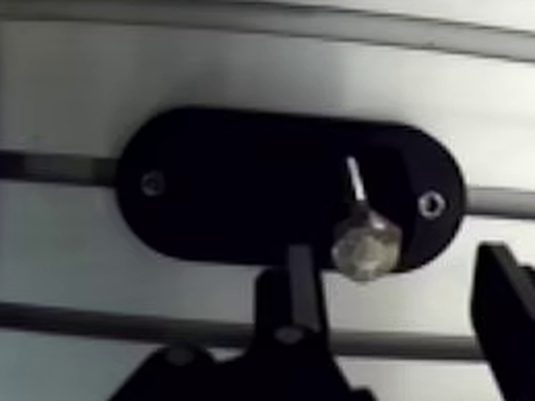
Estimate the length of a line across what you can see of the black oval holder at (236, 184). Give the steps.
Actual span ≈ 10.3 cm
Edges: (114, 177), (465, 204)
Span in the image = √((465 - 114)² + (204 - 177)²) = 352 px
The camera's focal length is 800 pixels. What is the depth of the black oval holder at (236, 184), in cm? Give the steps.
Distance from the camera = focal length × actual span / span in the image = 800 × 10.3 / 352 = 23.4 cm
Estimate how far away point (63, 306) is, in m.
0.248
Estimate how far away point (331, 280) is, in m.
0.249
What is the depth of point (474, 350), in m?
0.259
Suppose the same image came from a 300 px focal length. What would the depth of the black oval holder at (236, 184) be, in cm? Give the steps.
Distance from the camera = focal length × actual span / span in the image = 300 × 10.3 / 352 = 8.8 cm
